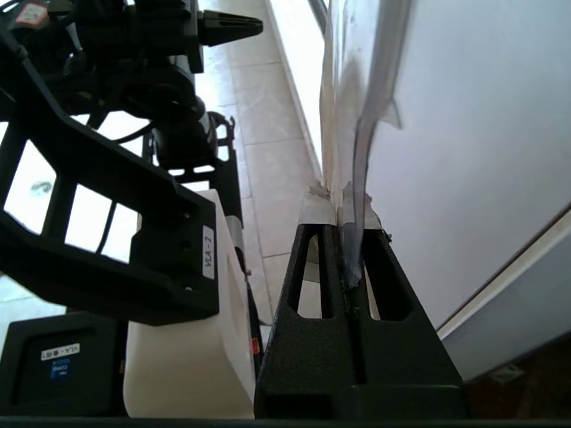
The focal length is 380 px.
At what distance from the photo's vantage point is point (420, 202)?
760mm

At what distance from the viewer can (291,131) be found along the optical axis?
1.970 m

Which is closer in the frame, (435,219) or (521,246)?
(521,246)

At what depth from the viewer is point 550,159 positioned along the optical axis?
0.420 m

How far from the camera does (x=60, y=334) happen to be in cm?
47.8

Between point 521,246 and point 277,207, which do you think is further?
point 277,207

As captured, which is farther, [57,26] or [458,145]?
[458,145]

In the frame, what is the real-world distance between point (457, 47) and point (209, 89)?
70.28 inches

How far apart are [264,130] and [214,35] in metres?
1.511

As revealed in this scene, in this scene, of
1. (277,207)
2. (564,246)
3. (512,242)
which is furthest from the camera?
(277,207)

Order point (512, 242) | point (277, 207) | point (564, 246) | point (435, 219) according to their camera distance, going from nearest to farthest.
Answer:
point (564, 246) < point (512, 242) < point (435, 219) < point (277, 207)

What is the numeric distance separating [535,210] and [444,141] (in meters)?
0.219

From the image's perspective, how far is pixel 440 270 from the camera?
724 mm

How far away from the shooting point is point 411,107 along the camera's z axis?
0.729 metres

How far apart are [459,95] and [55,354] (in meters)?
0.649

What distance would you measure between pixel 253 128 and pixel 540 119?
1.655 m

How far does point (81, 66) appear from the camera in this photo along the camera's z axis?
0.429 metres

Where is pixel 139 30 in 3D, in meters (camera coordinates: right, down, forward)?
(-0.161, -0.204, 0.429)

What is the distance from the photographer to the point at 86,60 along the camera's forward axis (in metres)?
0.433

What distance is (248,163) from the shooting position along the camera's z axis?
183.0 centimetres

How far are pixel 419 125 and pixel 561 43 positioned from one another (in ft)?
1.080

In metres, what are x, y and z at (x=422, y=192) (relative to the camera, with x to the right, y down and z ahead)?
(0.270, -0.042, 0.746)

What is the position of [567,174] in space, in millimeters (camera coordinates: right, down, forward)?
(307, -43, 400)
